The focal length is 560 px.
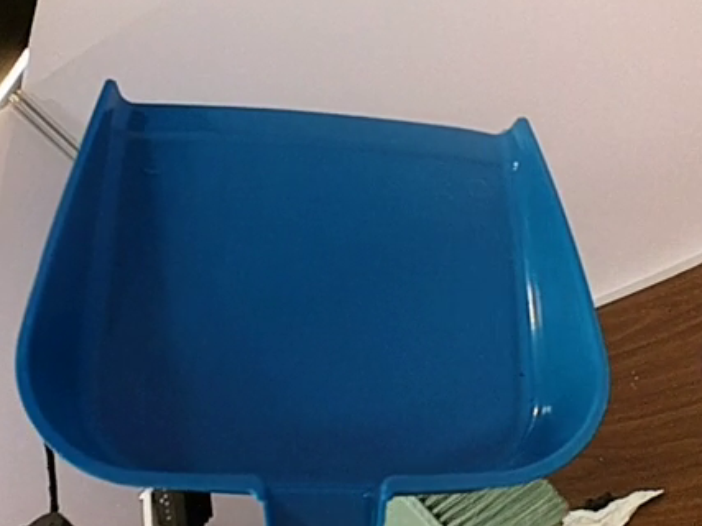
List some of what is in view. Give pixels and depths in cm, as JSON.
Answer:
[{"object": "dustpan", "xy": [303, 319], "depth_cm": 12.7}]

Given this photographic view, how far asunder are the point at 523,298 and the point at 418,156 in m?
0.05

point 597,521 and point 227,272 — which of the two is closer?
point 227,272

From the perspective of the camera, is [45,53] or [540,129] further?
[45,53]

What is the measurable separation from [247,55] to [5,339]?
61.3cm

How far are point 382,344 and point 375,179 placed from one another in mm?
45

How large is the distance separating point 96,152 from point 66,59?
91.6 centimetres

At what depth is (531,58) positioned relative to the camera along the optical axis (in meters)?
0.55

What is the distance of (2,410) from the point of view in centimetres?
76.5

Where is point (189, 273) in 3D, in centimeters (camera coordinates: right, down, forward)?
(-3.8, 0.2, 12.7)

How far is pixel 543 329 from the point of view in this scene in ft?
0.42

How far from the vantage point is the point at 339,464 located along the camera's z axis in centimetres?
11.2

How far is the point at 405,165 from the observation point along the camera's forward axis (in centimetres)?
15.1

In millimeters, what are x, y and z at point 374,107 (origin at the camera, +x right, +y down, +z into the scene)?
(30, -195, 685)

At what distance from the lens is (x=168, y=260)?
12.8cm

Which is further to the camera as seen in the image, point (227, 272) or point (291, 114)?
point (291, 114)

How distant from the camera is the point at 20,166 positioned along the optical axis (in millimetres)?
929

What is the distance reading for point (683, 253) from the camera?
23.79 inches
